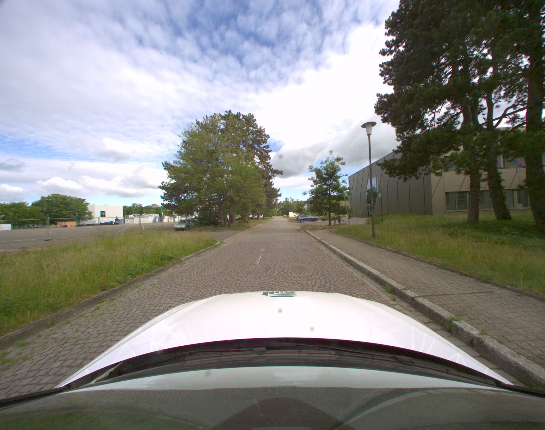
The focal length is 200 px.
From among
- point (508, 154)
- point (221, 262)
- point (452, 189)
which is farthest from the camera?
point (452, 189)

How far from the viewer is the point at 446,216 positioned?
19515 mm

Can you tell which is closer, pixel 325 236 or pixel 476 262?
pixel 476 262

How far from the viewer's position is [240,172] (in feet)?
78.1

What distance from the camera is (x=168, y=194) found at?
96.1 ft

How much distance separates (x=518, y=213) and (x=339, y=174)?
1711cm

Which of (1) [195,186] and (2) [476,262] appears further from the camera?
(1) [195,186]

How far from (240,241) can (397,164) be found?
34.7 feet

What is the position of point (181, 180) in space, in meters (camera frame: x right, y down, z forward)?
(-12.16, -4.27, 26.19)

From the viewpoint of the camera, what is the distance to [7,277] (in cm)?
464

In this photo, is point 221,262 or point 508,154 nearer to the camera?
point 221,262

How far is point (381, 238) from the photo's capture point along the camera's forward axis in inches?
352

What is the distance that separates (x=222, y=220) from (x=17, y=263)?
21.1m

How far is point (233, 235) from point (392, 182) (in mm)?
25907

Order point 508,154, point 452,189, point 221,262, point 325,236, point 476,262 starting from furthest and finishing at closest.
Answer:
point 452,189, point 325,236, point 508,154, point 221,262, point 476,262

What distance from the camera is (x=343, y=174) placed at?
20.8 m

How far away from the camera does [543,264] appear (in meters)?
4.16

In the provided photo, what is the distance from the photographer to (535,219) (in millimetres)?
10828

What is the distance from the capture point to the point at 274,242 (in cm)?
1165

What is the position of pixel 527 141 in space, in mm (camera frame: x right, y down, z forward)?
(8210, -2333, 6677)

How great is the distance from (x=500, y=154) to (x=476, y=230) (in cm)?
372

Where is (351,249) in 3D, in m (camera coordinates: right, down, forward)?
(2.99, 1.40, 8.12)

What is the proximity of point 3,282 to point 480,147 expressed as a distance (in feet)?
46.9
